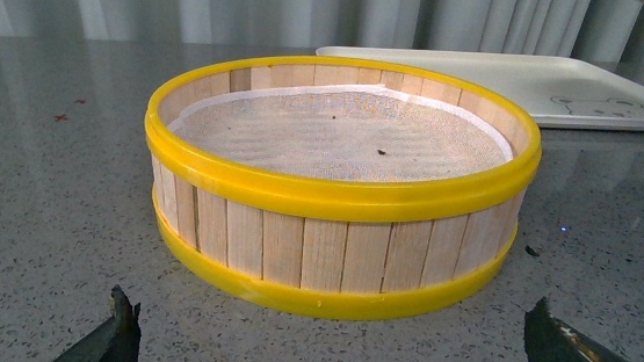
**Question:** How far forward, along the gripper's axis, is the yellow-rimmed wooden steamer basket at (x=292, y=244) from the tips of the jaws, in cm?
**Answer:** 8.6

**Question:** how far left or right do the fingers have to go to be in line with the yellow-rimmed wooden steamer basket
(in cm) Use signs: + is right.
**Answer:** -0.6

